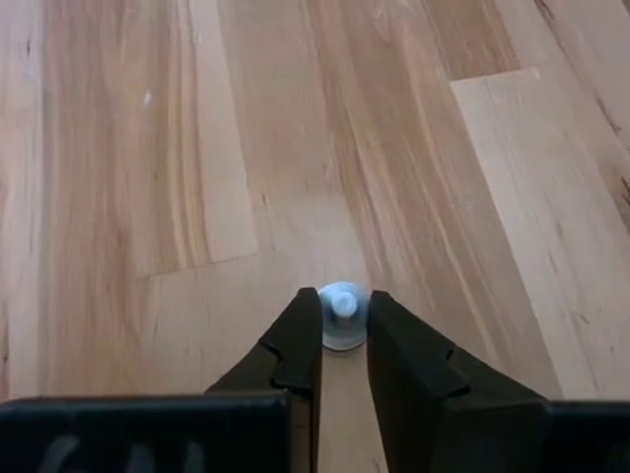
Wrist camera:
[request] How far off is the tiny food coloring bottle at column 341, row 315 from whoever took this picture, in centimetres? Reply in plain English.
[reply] The range from the camera to the tiny food coloring bottle at column 341, row 315 is 11.3 cm.
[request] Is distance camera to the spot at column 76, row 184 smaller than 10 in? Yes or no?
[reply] yes
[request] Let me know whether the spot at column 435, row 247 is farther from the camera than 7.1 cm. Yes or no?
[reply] yes
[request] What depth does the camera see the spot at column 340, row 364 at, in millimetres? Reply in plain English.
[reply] Along the camera's viewing axis, the spot at column 340, row 364 is 133 mm out.
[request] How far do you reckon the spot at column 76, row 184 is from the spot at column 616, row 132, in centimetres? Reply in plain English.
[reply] The straight-line distance between the spot at column 76, row 184 and the spot at column 616, row 132 is 20.3 cm.
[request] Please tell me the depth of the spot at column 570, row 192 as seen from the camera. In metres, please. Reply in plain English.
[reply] The z-distance from the camera to the spot at column 570, row 192 is 0.153 m.
